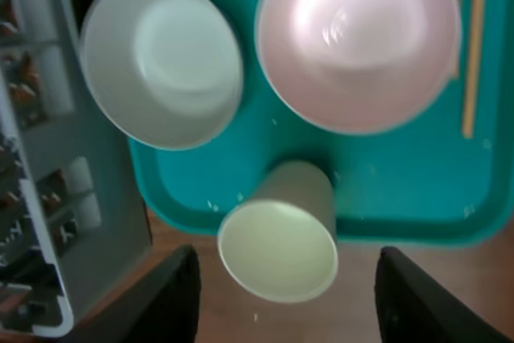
If the camera rolled a half turn around its lens axis, which side of the image would the white bowl near column 161, row 51 be on, left or right? Format: JSON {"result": "right"}
Does the left half of the photo contain less or more of the white bowl near column 161, row 51 than the right half? Format: JSON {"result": "more"}
